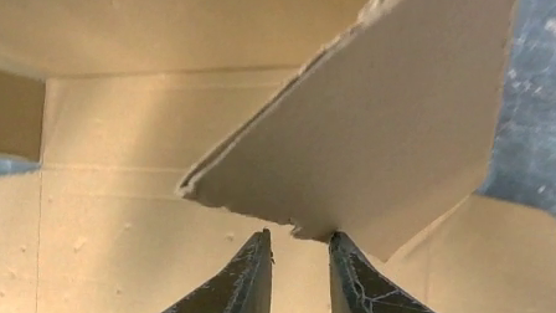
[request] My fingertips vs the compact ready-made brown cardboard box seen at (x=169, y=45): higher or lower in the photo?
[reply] lower
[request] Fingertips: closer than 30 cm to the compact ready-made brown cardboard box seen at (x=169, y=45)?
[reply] yep
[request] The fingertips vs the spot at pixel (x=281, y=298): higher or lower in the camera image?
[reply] higher
